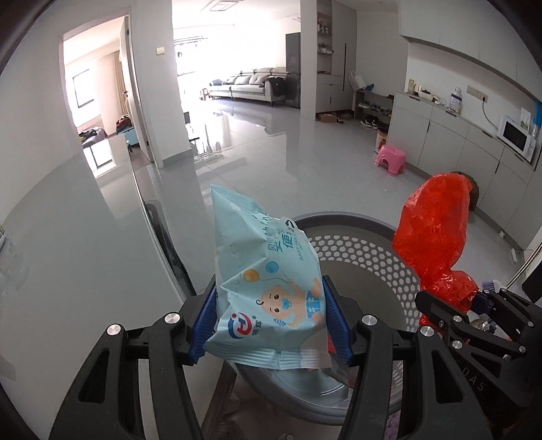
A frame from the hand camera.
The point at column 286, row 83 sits 364 cm from the camera.
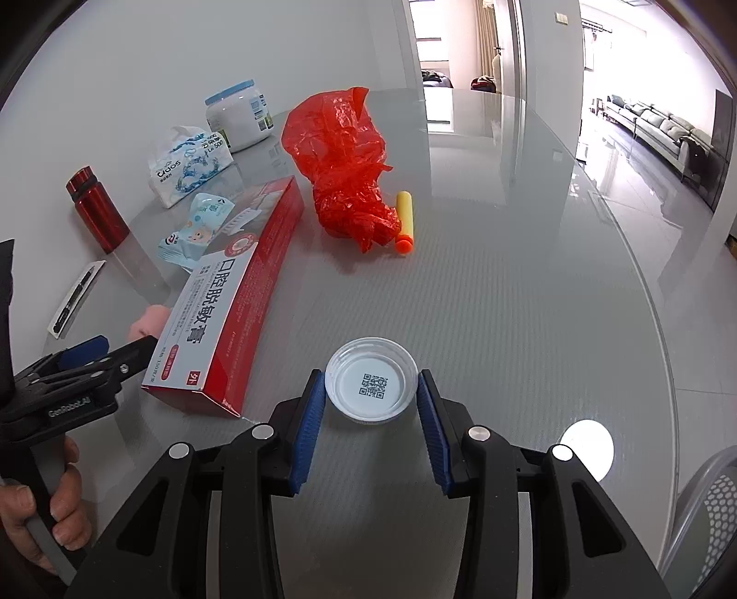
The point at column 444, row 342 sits 15 cm from the camera.
